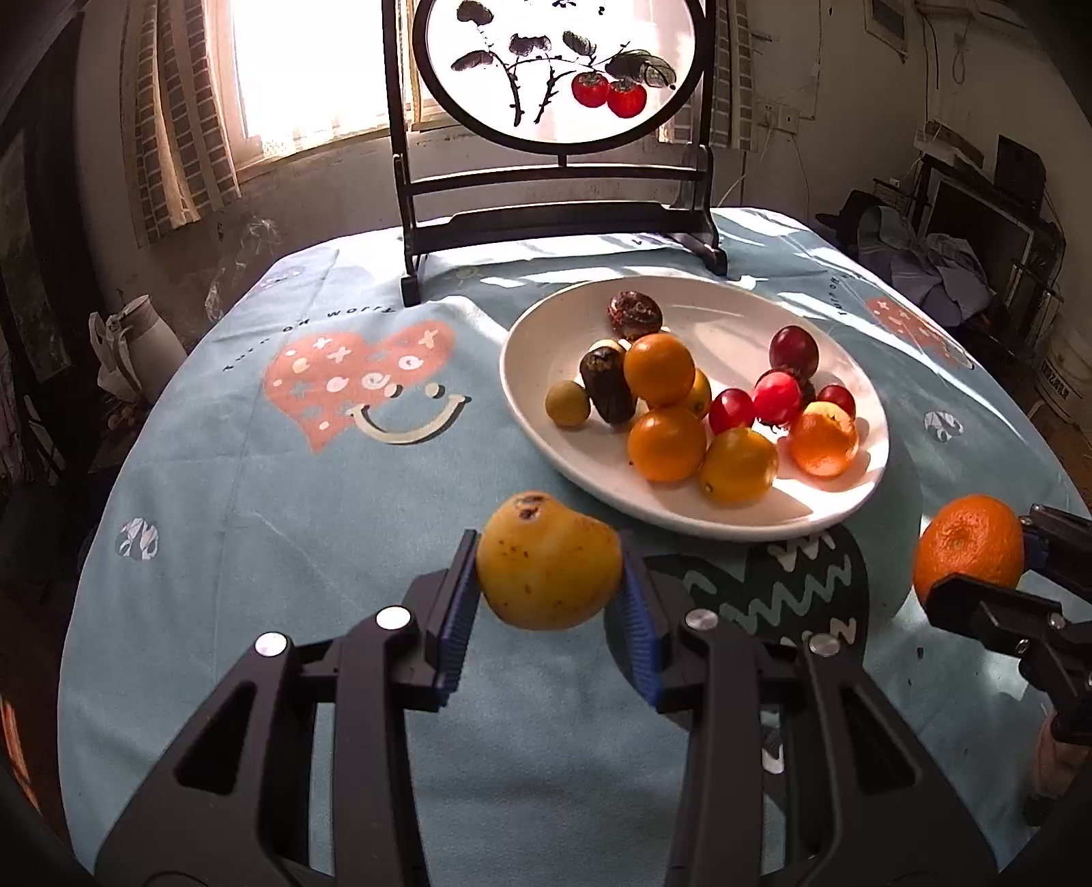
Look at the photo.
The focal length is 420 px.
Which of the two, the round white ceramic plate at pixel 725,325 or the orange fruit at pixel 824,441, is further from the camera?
The round white ceramic plate sits farther back.
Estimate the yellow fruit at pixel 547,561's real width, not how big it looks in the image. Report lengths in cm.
About 3.7 cm.
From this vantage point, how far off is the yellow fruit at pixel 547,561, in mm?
The depth is 97 mm.
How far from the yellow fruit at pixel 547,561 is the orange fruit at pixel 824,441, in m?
~0.182 m
